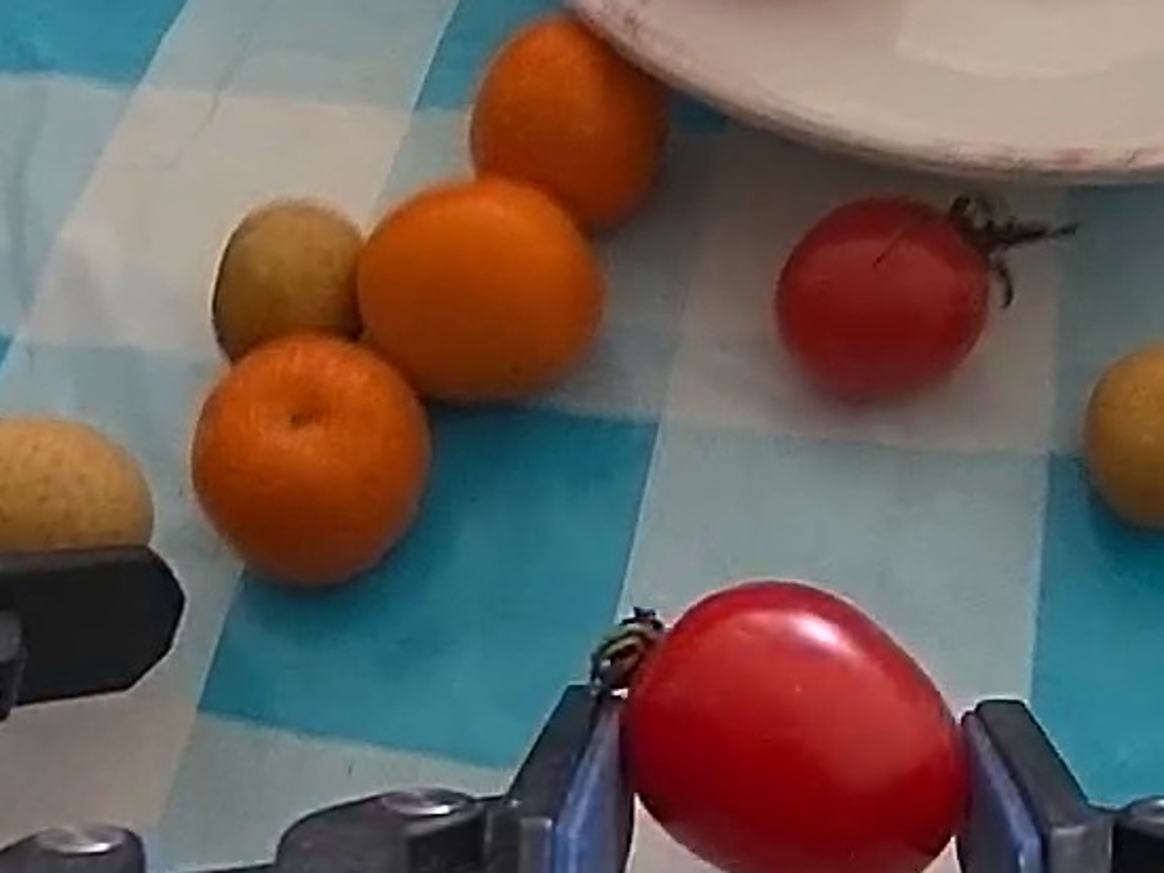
**To centre the red tomato near 789,745 in the next shot, should the wrist yaw right or left? Answer in JSON.**
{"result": "right"}

**Turn the photo upside down with a half-turn. Is the orange near 307,430 then to the left or right of the red tomato near 789,745? Answer in JSON.**
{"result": "right"}

**Advising a photographer using on-camera flash on two matching objects: which risks being underexposed, the red tomato near 789,745 or the orange near 307,430? Answer in JSON.**
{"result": "the orange"}

